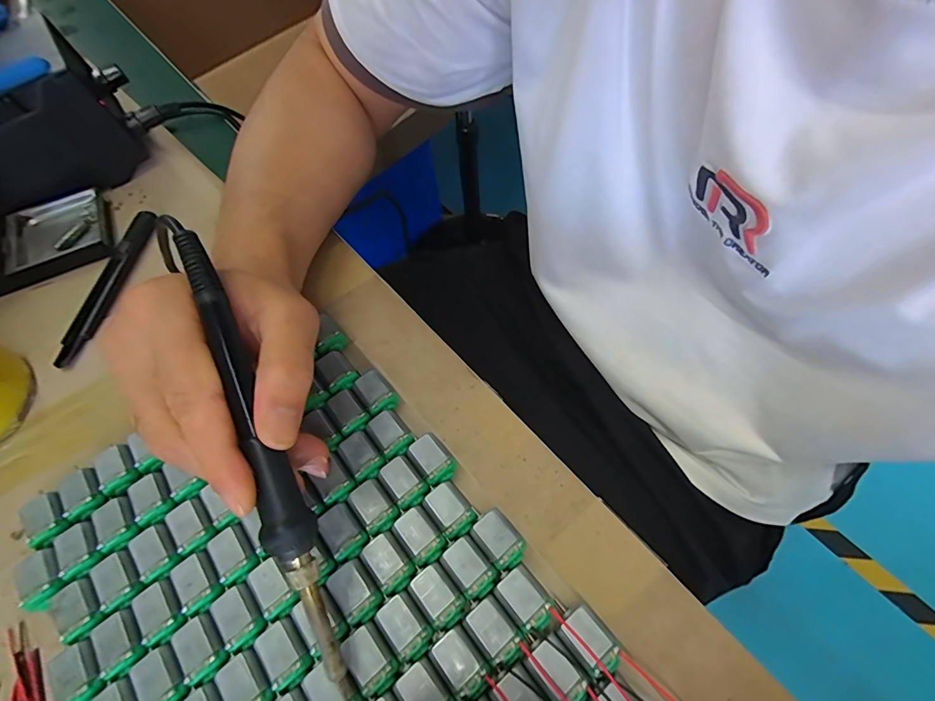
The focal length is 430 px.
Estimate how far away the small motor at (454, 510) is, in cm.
22.9
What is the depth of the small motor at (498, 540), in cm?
22.1
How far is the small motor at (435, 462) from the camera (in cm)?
24.1
